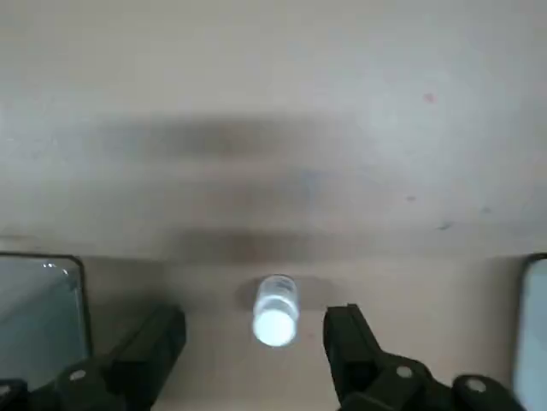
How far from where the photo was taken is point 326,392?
31.5 centimetres

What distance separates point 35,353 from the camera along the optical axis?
24.9cm

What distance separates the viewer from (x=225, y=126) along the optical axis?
262mm

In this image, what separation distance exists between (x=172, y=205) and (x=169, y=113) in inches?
2.97

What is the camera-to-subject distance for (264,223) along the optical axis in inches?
11.00

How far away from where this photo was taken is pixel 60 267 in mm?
279

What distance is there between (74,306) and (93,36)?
22.7 centimetres

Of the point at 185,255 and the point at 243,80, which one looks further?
the point at 185,255

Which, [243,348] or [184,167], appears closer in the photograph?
[184,167]

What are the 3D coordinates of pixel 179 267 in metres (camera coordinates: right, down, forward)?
(-0.086, 0.052, 0.293)

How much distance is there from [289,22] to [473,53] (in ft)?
0.452

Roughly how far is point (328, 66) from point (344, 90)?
0.021 m

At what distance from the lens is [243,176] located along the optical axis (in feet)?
0.889

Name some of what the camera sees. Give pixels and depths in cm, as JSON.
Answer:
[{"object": "bottle", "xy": [275, 312], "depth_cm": 23.6}]

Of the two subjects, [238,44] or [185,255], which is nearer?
[238,44]

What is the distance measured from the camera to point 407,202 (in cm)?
26.9

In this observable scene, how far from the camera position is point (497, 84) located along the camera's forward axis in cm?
24.5

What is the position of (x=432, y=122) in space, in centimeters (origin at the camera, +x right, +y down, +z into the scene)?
(12.0, -6.6, 25.4)
